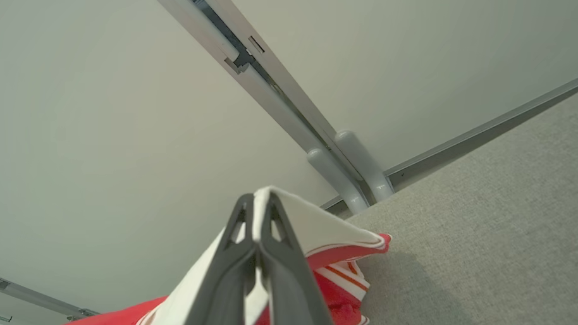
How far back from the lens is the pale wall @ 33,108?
54.5 cm
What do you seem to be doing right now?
I seem to be picking up or moving a piece of cloth with my gripper.
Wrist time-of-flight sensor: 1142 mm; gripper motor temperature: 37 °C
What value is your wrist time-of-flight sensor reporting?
1142 mm
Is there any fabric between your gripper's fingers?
Yes, the fingers are closed around a piece of fabric.
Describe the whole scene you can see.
A dark gripper is holding a white cloth with red parts and stripes near a speckled grey surface. Behind it are pale, smooth panels with a grey metal frame between them. Two rounded grey pieces sit at the end of the frame, close to the grey surface.
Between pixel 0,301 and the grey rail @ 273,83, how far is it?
100.5 cm
